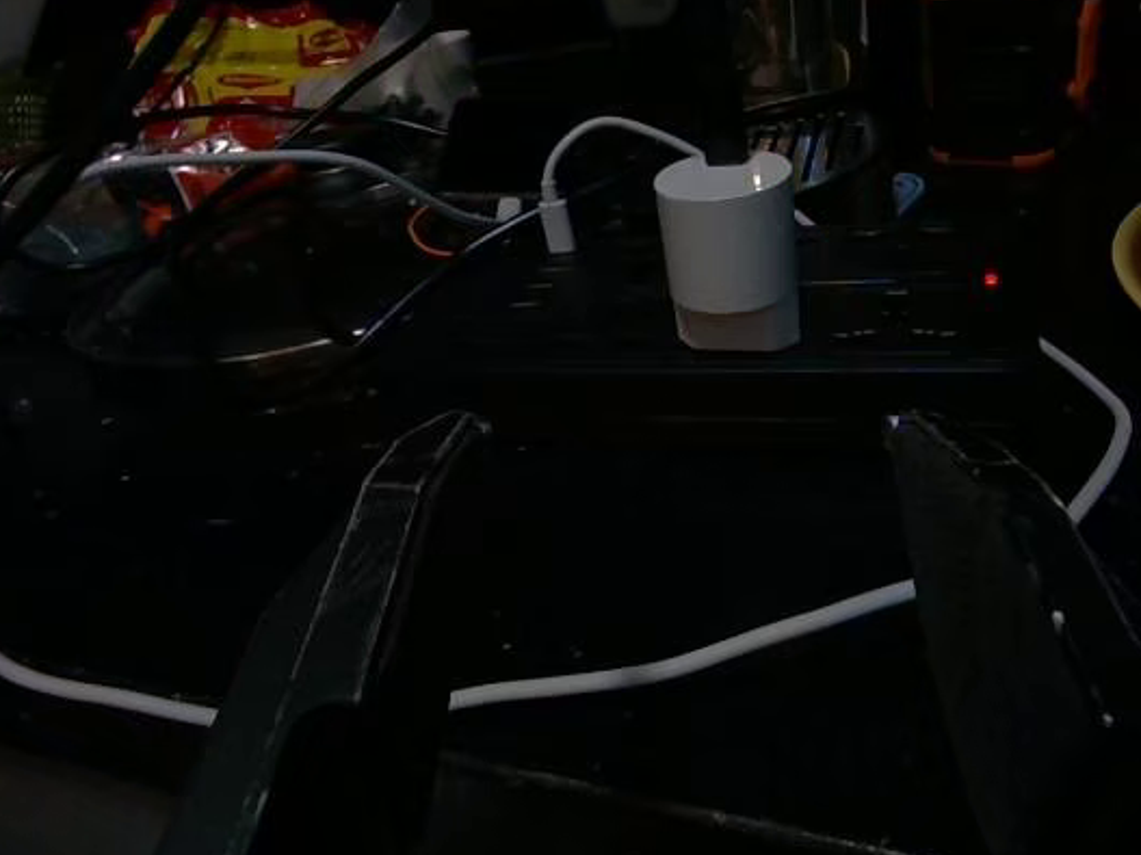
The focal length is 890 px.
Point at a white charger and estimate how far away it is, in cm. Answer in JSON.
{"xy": [728, 254], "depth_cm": 21.6}
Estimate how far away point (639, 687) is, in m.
0.17
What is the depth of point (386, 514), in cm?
8.1
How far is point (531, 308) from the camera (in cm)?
28.9
